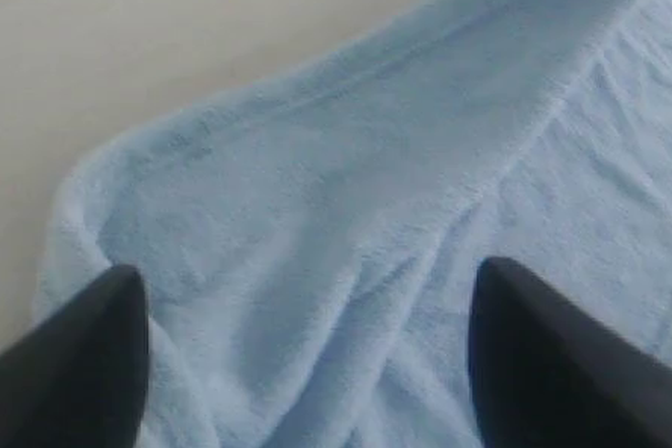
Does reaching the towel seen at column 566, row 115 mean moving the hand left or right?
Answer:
right
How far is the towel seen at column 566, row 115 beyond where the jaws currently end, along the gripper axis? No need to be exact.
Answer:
30 cm
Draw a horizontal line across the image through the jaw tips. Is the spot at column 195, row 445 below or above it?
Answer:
below
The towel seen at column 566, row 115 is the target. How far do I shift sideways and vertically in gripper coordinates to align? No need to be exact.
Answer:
14 cm right; 6 cm down
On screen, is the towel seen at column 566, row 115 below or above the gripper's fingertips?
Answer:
above
